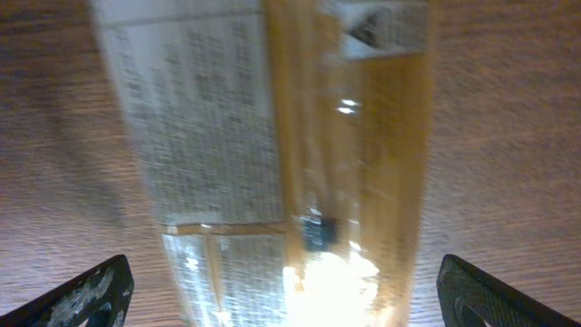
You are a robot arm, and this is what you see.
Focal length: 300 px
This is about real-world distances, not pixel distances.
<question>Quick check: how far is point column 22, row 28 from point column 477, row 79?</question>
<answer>14.4 centimeters</answer>
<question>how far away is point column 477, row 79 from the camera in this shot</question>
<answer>10.0 centimeters</answer>
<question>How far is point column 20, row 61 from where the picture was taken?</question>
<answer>8.8 centimeters</answer>
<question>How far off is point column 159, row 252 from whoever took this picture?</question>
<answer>11.5 centimeters</answer>
